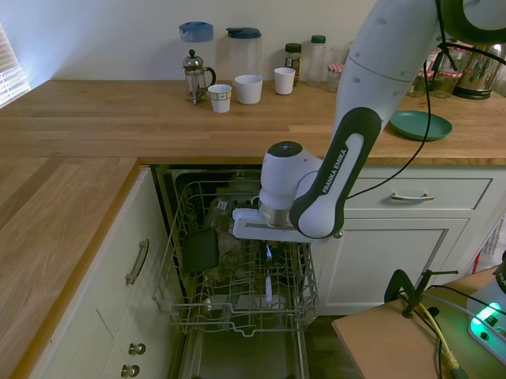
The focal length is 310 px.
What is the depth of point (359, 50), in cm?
47.8
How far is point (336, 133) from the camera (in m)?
0.512
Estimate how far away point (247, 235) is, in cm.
76.0
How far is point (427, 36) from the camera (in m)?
0.438
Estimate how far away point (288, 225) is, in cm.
73.0
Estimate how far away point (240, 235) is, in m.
0.761
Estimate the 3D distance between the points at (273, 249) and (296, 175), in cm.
24.3
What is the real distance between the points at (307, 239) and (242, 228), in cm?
16.0
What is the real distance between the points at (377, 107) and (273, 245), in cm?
42.8
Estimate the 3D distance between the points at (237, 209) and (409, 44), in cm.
46.2
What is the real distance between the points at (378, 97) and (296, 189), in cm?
24.6
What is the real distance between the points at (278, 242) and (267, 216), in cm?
11.6
